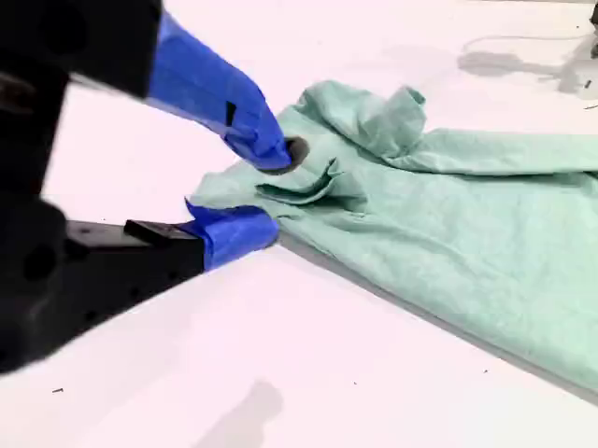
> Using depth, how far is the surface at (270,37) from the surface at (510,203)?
Just about 394 mm.
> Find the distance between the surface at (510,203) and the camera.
Close to 203 mm.
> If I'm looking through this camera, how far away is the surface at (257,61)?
That's 435 mm.
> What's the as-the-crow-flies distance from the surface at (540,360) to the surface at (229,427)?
It's about 118 mm.
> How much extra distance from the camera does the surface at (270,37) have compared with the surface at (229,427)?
333 mm more distance.
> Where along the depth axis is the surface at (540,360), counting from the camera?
Roughly 150 mm.
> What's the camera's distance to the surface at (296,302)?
The depth is 190 mm.
